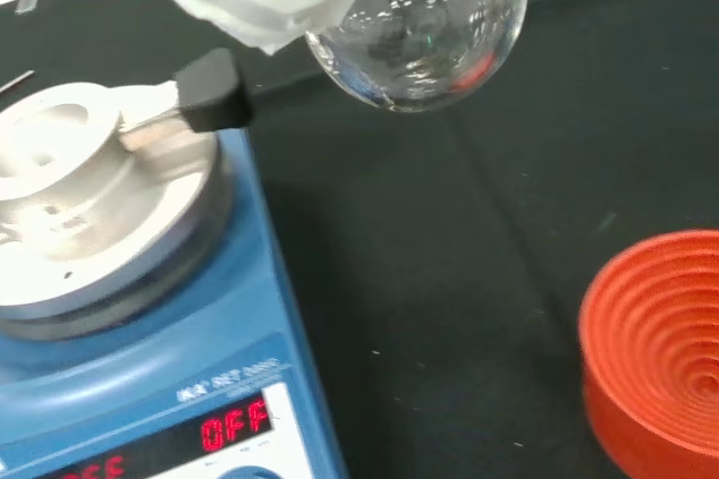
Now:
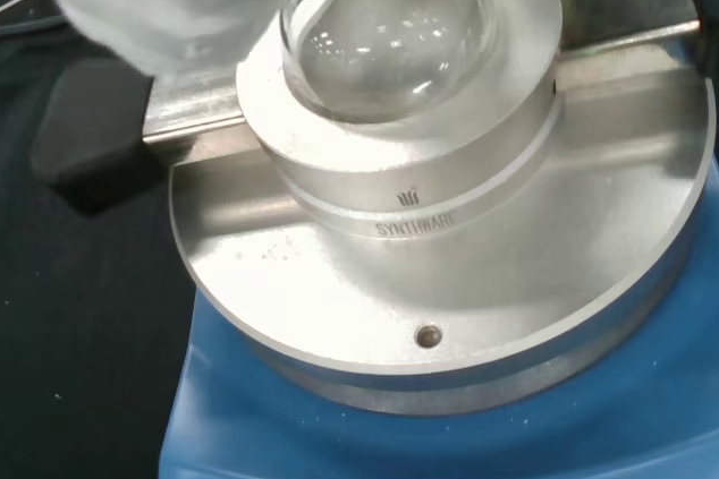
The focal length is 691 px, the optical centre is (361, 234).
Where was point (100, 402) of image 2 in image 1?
out of view
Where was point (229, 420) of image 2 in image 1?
out of view
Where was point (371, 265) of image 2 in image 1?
[44, 252]
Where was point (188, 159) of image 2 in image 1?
out of view
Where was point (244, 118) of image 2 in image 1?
out of view
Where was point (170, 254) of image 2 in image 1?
out of view
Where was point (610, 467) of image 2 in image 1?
[179, 325]
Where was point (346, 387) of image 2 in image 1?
[41, 325]
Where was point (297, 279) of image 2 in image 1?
[4, 269]
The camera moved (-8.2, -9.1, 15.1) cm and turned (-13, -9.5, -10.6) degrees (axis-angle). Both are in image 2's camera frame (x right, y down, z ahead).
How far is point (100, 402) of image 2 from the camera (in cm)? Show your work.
Match in image 1: out of view, so can't triangulate
Estimated depth ≈ 27.5 cm
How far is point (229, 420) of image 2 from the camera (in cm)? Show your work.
Match in image 1: out of view, so can't triangulate
Estimated depth ≈ 18.9 cm
